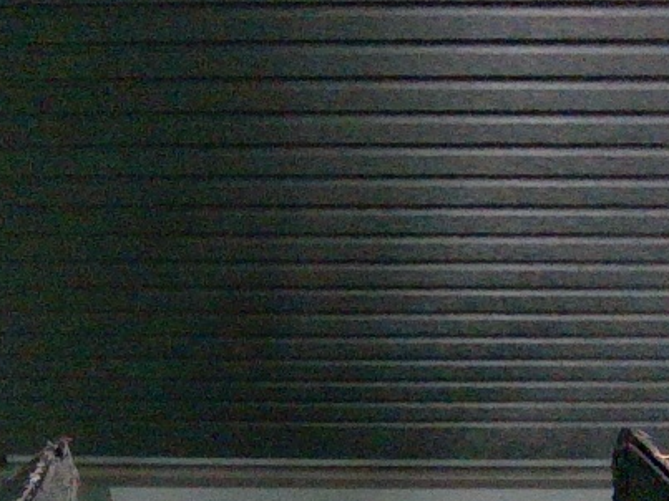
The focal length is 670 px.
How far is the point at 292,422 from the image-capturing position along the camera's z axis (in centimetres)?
58.6

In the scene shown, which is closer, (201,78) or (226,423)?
(201,78)

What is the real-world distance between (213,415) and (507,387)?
25.7cm

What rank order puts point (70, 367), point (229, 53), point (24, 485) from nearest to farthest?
point (24, 485)
point (229, 53)
point (70, 367)

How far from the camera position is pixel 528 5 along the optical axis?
444 mm

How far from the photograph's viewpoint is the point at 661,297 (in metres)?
0.551

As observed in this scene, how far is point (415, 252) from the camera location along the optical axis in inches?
20.32

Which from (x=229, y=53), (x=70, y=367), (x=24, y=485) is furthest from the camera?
(x=70, y=367)

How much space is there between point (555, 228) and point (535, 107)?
0.314ft

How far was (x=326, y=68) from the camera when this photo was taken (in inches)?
17.77

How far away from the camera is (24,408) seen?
56.9cm

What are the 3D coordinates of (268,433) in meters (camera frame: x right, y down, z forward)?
(-0.060, 0.166, 0.591)

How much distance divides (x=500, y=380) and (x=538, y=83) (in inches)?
9.78

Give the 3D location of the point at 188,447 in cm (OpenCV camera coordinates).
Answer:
(-13.5, 18.2, 59.6)

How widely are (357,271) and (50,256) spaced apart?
0.240 metres

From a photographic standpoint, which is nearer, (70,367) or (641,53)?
(641,53)

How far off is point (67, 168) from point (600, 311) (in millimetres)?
428

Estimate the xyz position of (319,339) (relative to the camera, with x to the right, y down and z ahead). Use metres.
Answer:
(-0.013, 0.073, 0.548)

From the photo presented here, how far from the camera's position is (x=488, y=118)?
47.4 cm

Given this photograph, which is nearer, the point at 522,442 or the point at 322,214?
the point at 322,214

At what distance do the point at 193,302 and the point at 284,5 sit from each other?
233mm

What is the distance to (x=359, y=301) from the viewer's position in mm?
533

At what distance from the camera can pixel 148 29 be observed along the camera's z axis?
43.6 centimetres
